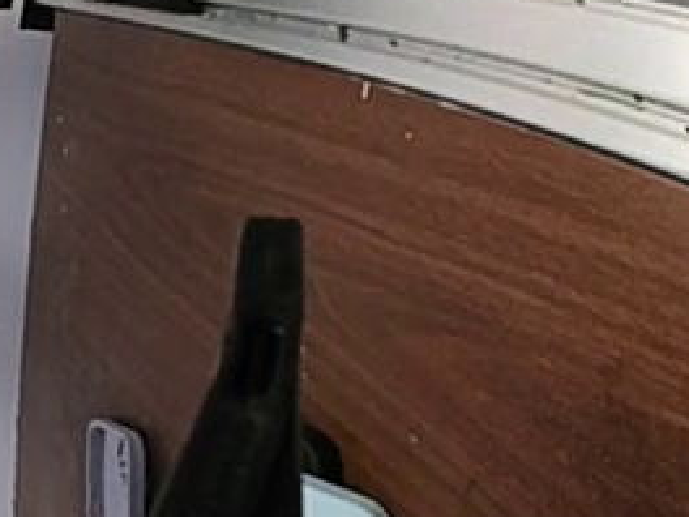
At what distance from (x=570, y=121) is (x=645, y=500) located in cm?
11.3

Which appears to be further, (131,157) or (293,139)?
(131,157)

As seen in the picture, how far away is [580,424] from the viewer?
0.256 m

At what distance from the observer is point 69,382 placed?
631 mm

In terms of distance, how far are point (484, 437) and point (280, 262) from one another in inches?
6.55

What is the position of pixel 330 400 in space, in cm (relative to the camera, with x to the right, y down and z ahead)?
(-0.6, 5.9, 36.0)

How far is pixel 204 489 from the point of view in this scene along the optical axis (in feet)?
0.320

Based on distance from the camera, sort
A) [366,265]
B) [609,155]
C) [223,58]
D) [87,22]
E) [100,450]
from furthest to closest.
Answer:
[87,22], [100,450], [223,58], [366,265], [609,155]

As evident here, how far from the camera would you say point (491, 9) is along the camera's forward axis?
288mm

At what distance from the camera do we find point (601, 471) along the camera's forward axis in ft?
0.815

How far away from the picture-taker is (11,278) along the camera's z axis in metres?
0.763

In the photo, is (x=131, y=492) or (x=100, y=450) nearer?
(x=131, y=492)

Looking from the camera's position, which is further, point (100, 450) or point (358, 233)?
point (100, 450)

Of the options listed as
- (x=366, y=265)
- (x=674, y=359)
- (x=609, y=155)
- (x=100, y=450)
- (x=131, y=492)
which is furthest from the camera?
(x=100, y=450)

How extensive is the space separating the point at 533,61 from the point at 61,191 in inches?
18.04

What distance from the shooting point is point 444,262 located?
0.307m

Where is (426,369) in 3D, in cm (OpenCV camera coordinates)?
(3.0, 3.9, 31.4)

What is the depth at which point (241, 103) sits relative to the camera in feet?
1.383

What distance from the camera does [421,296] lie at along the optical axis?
0.316 metres

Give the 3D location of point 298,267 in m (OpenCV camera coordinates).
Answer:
(-0.008, 0.002, 0.145)

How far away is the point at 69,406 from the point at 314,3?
1.290 ft

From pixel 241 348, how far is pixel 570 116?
0.171 m

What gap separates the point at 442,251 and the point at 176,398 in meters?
0.229
